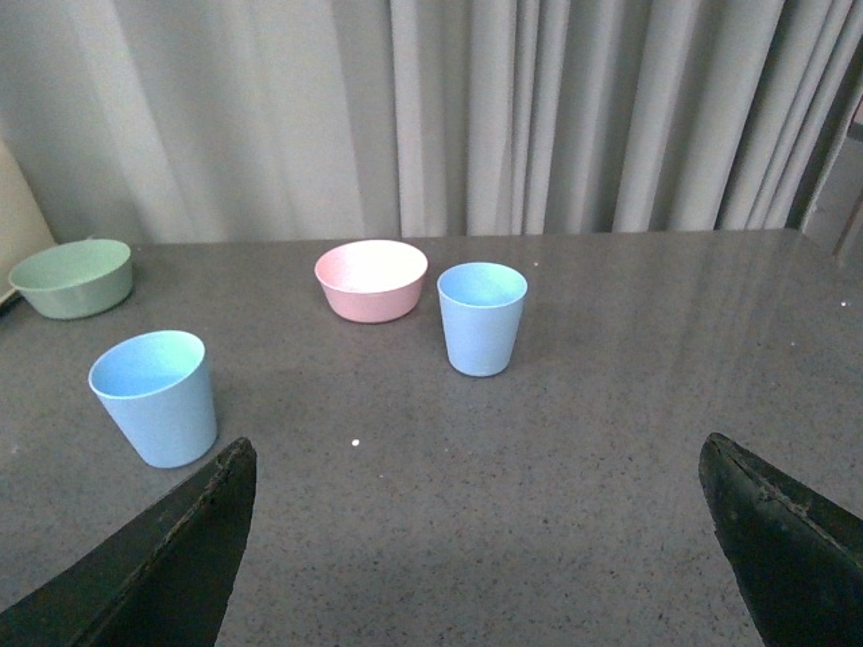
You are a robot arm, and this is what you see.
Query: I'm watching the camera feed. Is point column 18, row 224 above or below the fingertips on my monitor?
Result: above
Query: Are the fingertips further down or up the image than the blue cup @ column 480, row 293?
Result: down
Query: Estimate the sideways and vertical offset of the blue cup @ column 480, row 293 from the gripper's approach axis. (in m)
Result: 0.04m to the right, 0.15m down
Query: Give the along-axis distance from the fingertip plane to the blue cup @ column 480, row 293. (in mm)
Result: 380mm
